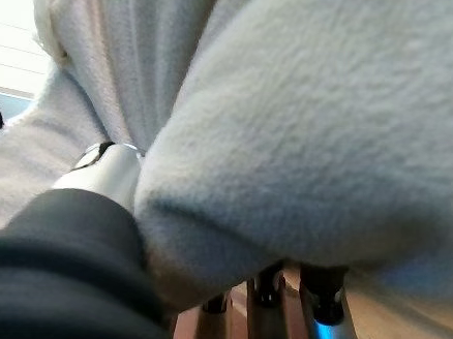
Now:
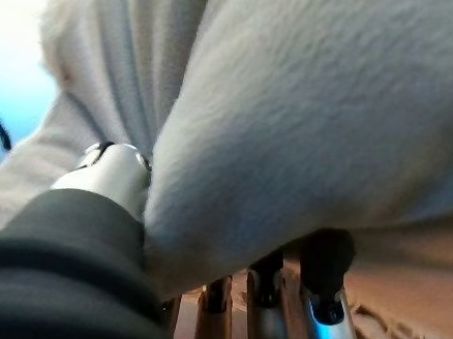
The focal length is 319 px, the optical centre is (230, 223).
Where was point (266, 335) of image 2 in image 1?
on the gripper
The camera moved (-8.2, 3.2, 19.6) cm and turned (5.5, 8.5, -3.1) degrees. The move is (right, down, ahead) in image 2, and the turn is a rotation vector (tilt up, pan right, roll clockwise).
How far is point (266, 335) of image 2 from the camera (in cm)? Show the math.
Same point in image 1: it moves with the camera, so can't triangulate
Estimated depth ~ 10.3 cm
